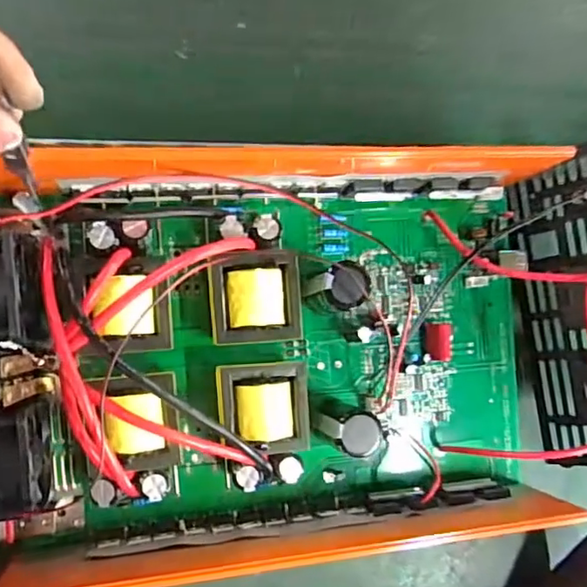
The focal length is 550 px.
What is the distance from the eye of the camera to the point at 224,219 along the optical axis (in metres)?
0.280

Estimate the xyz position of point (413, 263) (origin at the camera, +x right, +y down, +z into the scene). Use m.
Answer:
(0.068, -0.015, 0.325)

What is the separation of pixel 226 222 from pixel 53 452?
147 mm

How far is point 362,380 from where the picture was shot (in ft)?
1.032

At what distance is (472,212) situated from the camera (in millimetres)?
334

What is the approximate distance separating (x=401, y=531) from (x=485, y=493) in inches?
2.30

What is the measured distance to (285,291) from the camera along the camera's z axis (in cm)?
28.1

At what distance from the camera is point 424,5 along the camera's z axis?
1.460 m

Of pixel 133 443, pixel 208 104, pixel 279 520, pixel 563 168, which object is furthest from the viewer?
pixel 208 104

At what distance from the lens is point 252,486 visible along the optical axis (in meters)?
0.269

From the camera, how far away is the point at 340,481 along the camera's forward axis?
30.2 centimetres

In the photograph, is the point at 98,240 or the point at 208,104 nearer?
the point at 98,240

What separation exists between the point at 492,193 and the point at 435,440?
0.488 ft

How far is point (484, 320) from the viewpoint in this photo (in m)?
0.334

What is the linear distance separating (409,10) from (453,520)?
1.433 metres

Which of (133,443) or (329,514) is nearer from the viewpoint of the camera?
(133,443)

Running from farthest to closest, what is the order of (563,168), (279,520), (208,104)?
(208,104)
(563,168)
(279,520)

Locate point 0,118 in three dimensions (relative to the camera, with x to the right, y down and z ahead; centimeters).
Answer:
(-9.4, -5.4, 17.7)

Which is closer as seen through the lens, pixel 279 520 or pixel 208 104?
pixel 279 520

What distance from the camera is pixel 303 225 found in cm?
31.3

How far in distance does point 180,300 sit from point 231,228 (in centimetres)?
4.9

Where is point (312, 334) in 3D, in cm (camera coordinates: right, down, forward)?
(1.0, 2.5, 31.0)

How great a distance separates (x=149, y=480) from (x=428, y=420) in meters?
0.163
